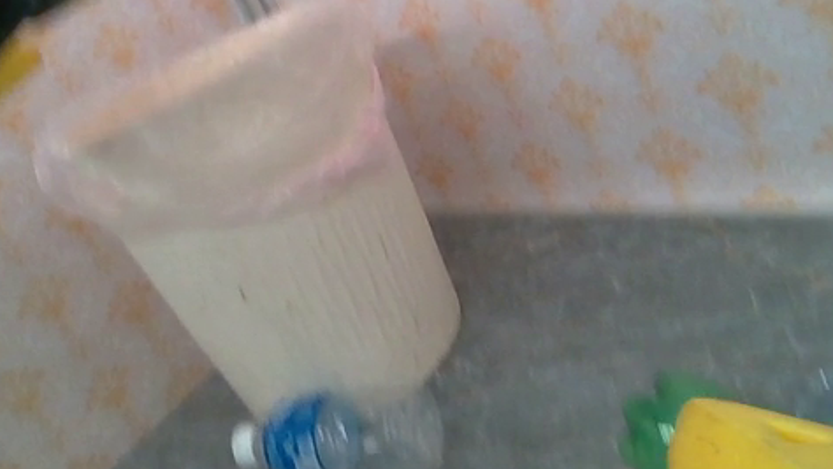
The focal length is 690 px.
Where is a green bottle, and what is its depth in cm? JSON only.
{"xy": [652, 415], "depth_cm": 36.1}
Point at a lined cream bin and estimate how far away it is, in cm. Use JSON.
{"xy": [245, 171], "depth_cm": 45.3}
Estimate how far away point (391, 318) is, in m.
0.533
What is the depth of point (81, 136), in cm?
58.5
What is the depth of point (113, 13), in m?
0.765
